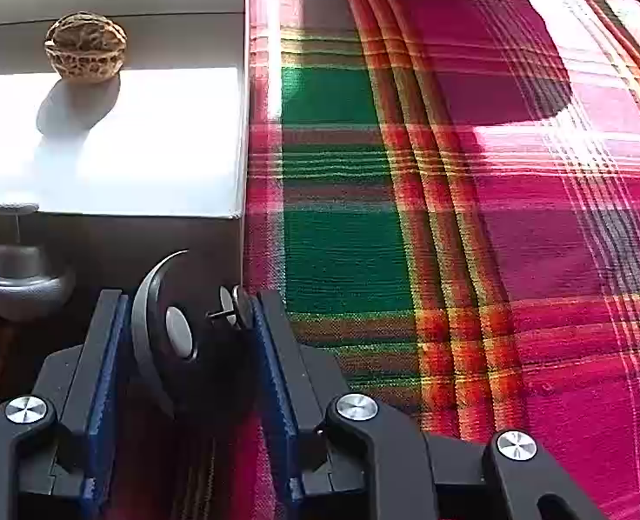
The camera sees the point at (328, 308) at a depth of 15.1 centimetres.
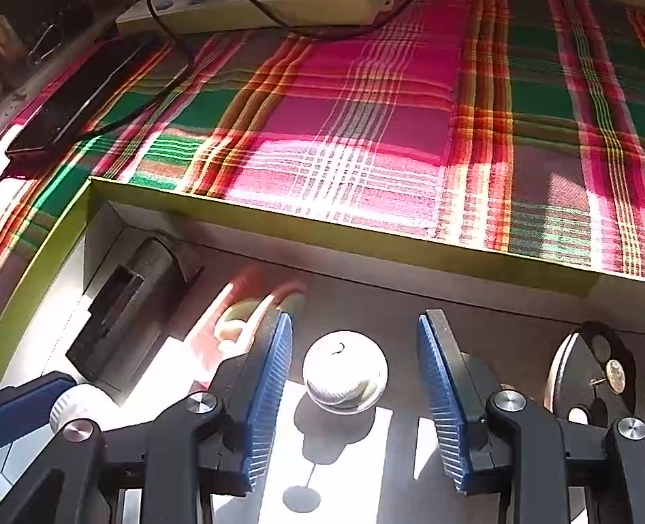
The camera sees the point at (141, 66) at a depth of 30.3 centimetres.
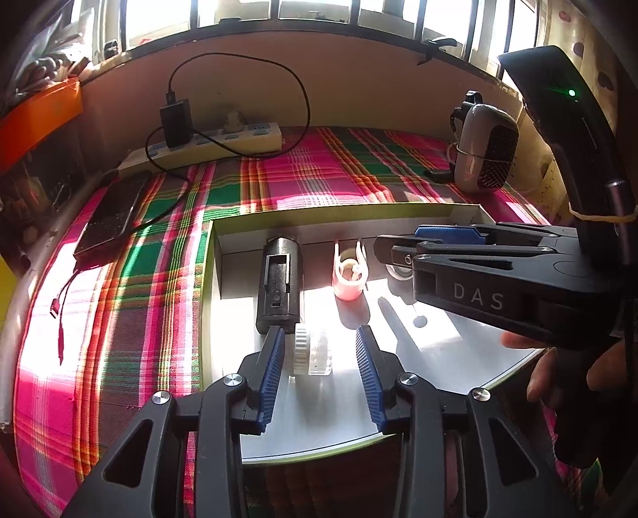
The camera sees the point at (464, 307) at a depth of 7.3 centimetres.
